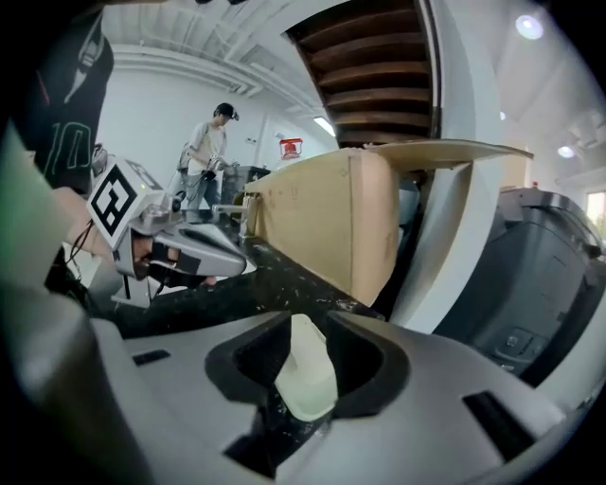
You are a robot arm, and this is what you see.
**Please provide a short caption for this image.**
Gripper's view of a pale green object and a cardboard box

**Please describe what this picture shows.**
A fisheye view from a gripper shows a pale green object between its dark jaws above a black speckled surface, with a cardboard box, a second gripper-like device bearing a black-and-white marker, and a person in a cap standing in the background of a white room.

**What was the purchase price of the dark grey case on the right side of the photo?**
The price of the case cannot be determined from the photo.

**Quick one: depth of the person at column 204, row 156?**
108.9 cm

**Tell me the distance from the viewpoint to point column 388, row 261.**
43.2 cm

